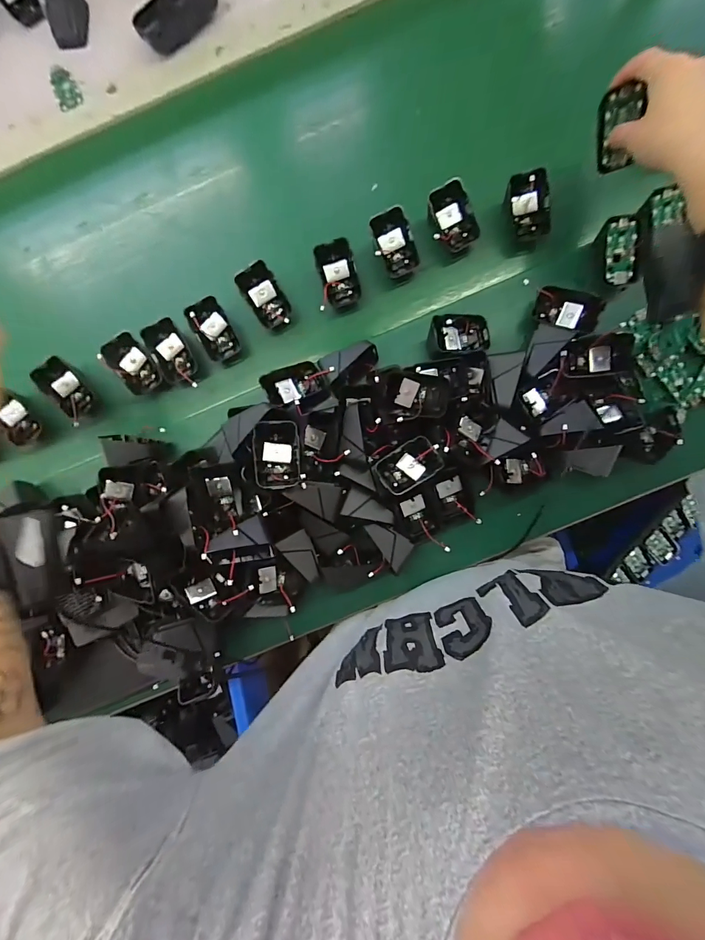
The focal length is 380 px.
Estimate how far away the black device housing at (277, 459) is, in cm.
38.2
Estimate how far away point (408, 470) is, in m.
0.401
